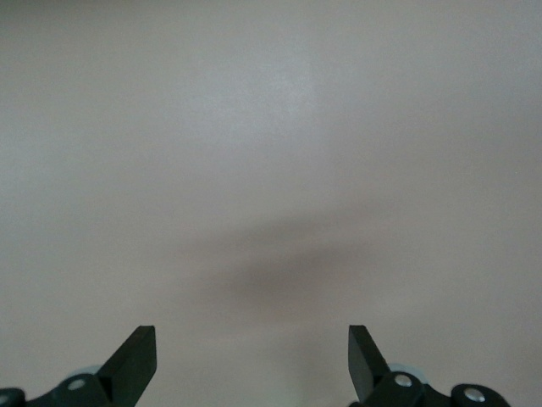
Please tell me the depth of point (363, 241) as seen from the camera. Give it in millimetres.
594
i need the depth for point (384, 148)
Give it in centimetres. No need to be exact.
57
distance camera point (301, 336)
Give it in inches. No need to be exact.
25
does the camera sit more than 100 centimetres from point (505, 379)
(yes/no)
no
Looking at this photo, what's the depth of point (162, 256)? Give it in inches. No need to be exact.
24
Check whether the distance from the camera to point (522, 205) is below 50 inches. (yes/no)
yes
